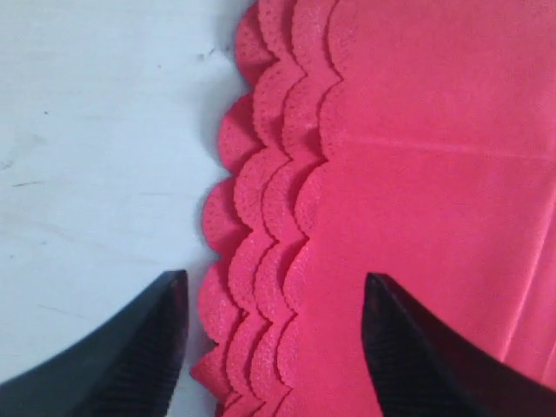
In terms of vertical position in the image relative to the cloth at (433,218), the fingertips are further down.
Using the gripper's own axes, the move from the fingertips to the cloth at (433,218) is 8.0 cm right, 2.1 cm down and 10.2 cm forward.
